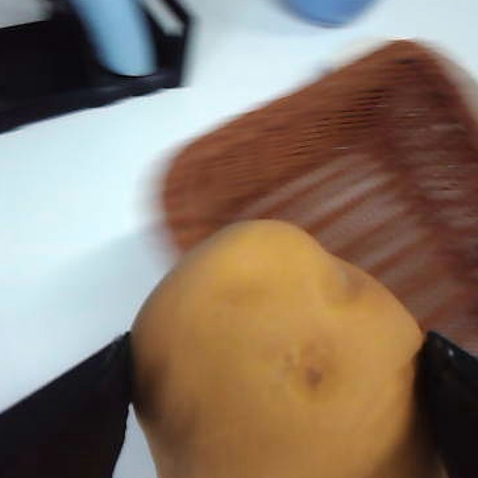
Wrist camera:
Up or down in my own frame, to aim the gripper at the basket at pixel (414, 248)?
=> The gripper should go down.
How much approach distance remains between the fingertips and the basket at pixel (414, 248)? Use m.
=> 0.280 meters in the pointing direction.
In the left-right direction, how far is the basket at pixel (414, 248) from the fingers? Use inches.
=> 3.8 inches to the right, roughly.
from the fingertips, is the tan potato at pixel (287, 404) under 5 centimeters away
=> yes
